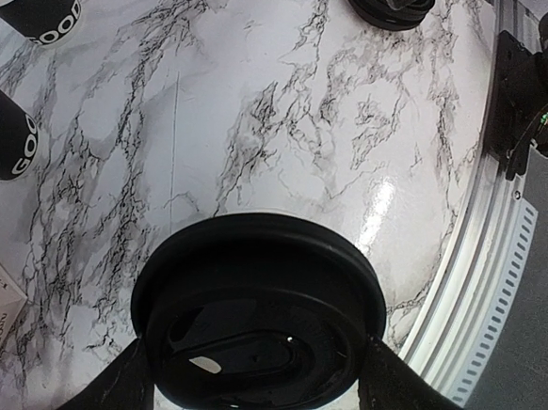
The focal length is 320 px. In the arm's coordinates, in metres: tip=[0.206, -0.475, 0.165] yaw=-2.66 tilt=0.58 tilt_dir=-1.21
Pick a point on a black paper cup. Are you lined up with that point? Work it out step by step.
Black paper cup: pixel (40, 6)
Spot straight below the gripper: (255, 355)
Error right in the picture ≈ -0.174 m
Error up in the picture ≈ 0.228 m
Picture right, in the arm's axes = (cos(yaw), sin(yaw)) = (cos(-2.66), sin(-2.66)) = (-0.886, -0.463)
Picture up, in the arm's axes = (-sin(yaw), cos(yaw)) = (0.463, -0.886)
Move = error right · picture right + error up · picture up = -0.174 · (-0.886, -0.463) + 0.228 · (0.463, -0.886) = (0.260, -0.121) m
New position = tip + move = (0.206, -0.475) + (0.260, -0.121) = (0.466, -0.596) m
Length of the move = √(0.260² + (-0.121)²) = 0.287 m
Lined up (within 0.02 m)? 0.287 ≥ 0.02, so no
